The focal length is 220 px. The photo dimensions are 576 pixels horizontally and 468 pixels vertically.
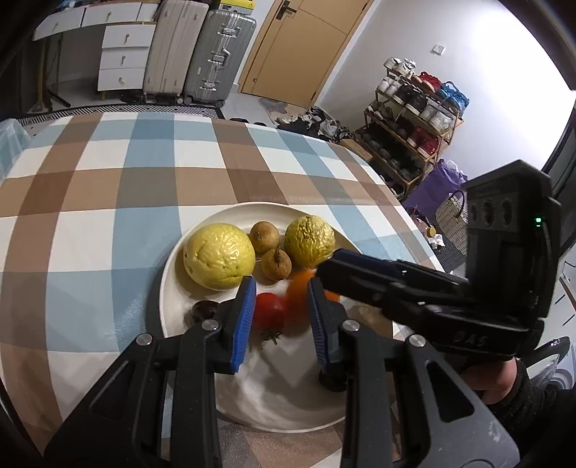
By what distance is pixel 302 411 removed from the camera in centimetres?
11.9

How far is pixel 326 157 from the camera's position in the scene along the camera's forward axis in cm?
42.6

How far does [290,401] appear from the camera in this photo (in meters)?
0.123

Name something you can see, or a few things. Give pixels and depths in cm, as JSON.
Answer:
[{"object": "wrinkled yellow-green fruit", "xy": [310, 241], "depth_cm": 18.3}, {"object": "red tomato", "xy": [268, 313], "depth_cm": 13.9}, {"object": "large yellow fruit", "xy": [219, 256], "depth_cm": 13.4}, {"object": "shoe rack", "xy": [414, 130], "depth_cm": 129.9}, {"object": "cream plate", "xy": [169, 274], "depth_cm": 13.4}]

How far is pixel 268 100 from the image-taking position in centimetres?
210.1

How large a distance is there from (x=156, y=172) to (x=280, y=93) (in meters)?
2.398

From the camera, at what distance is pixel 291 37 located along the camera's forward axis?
1.603 m

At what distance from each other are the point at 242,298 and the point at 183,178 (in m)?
0.185

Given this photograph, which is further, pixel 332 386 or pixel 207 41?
pixel 207 41

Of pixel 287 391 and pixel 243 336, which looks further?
pixel 287 391

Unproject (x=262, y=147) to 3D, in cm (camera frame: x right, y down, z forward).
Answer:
(-3.3, -12.8, 34.6)

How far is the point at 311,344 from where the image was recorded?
164 mm

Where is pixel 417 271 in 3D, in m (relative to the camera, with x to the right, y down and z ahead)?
(0.101, 0.034, 0.140)

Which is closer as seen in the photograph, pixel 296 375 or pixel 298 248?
pixel 296 375

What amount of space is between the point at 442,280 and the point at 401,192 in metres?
1.629

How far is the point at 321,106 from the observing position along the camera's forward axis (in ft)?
7.920

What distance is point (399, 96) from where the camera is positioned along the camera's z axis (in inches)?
49.37

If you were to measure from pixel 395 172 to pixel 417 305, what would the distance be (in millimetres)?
1635
